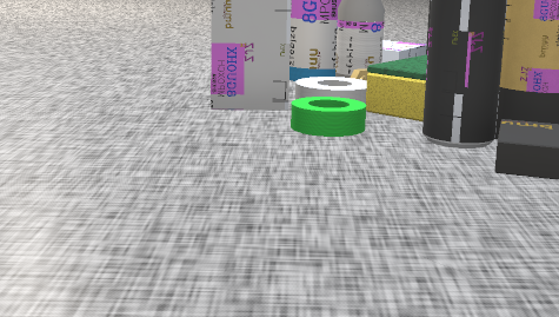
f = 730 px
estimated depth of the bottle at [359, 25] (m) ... 0.708
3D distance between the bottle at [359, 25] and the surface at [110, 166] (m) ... 0.340
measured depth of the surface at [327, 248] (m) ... 0.336
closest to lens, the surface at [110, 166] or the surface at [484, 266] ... surface at [484, 266]
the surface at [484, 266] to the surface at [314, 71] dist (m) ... 0.465
